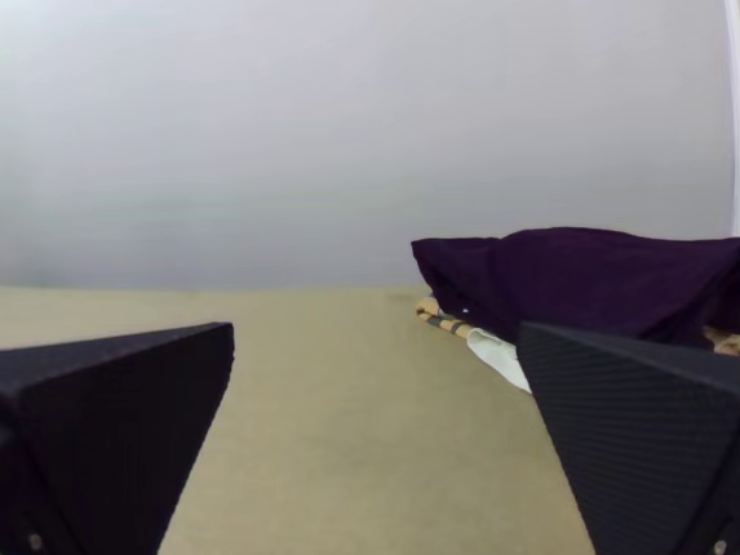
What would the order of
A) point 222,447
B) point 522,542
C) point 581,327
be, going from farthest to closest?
point 222,447 > point 581,327 > point 522,542

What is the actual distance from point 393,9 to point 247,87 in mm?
245

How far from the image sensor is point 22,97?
0.63m

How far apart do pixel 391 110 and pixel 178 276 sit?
44.9 centimetres

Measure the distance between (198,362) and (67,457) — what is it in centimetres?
3.9

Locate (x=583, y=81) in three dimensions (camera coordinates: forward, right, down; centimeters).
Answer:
(54.8, 31.3, -27.9)

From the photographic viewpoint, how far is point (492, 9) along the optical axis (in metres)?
0.53

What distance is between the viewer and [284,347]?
440 mm

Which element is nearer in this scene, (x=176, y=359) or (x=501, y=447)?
(x=176, y=359)

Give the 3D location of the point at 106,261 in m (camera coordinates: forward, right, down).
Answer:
(0.728, -0.494, -0.016)

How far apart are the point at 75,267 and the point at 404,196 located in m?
0.66

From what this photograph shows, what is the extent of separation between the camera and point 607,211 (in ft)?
1.99

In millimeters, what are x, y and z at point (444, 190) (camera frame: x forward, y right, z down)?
(624, 108, -125)

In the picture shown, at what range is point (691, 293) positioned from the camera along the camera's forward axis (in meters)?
0.22

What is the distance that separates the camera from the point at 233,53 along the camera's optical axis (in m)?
0.58

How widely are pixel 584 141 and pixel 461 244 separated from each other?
292 mm

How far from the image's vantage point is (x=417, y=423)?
308 mm

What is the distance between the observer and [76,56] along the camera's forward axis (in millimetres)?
600

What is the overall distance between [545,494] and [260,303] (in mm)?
425

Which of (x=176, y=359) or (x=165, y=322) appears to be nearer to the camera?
(x=176, y=359)

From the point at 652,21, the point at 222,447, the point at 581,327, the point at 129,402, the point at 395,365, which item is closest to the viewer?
the point at 129,402

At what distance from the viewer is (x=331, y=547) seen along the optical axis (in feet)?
0.68

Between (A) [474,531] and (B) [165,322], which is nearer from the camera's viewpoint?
(A) [474,531]
